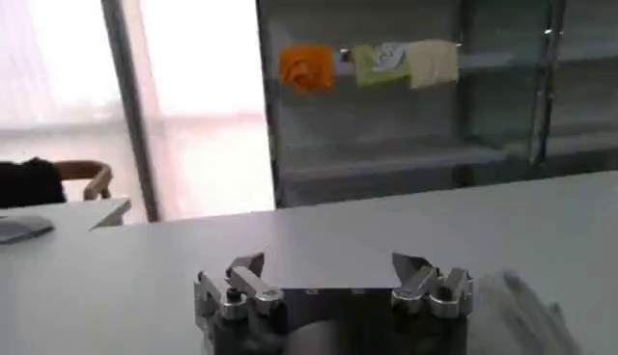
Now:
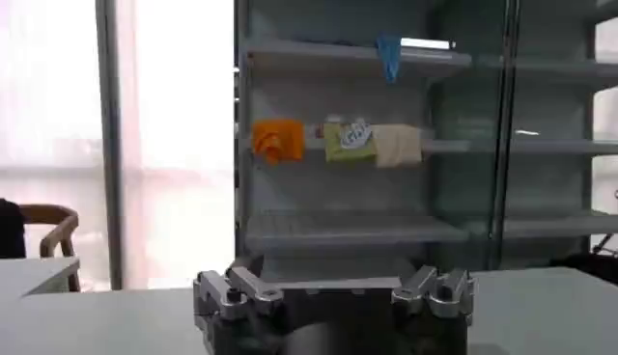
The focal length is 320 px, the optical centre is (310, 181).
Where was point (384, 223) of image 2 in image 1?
[418, 150]
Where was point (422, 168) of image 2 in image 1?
[453, 91]
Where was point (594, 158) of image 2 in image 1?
out of view
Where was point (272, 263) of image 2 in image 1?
[305, 200]
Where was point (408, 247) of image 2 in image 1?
[440, 175]
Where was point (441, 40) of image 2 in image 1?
out of view
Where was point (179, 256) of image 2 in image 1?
[211, 200]
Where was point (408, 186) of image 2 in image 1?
[439, 112]
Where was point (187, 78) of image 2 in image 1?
[197, 14]
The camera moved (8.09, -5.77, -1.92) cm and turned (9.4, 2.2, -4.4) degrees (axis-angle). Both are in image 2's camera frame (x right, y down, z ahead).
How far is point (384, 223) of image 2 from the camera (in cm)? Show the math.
Match in image 1: (418, 150)
Lens distortion: small
With the camera's turn undone = (418, 150) rotated by (-9.4, -2.2, 4.4) degrees = (404, 210)
Parallax in x = 404 − 384 = 20 px
Pixels from centre = 404 − 310 = 94 px
Depth = (focal length × move right − pixels from centre × move ahead) ÷ parallax = (320 × 8.09 − 94 × (-1.92)) ÷ 20 = (2588.8 − (-180.48)) ÷ 20 = 2769.28 ÷ 20 = 138.5 cm
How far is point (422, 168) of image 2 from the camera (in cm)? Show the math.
Match in image 1: (453, 91)
Lens distortion: small
With the camera's turn undone = (453, 91) rotated by (-9.4, -2.2, 4.4) degrees = (439, 157)
Parallax in x = 439 − 422 = 17 px
Pixels from centre = 439 − 310 = 129 px
Depth = (focal length × move right − pixels from centre × move ahead) ÷ parallax = (320 × 8.09 − 129 × (-1.92)) ÷ 17 = (2588.8 − (-247.68)) ÷ 17 = 2836.48 ÷ 17 = 166.9 cm
